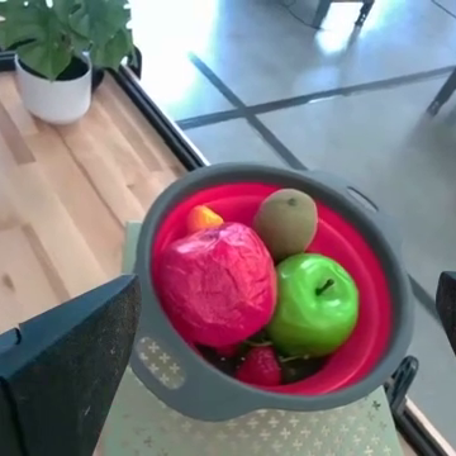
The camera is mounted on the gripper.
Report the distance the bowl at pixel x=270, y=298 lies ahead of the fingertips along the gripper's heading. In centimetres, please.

About 12.7cm.

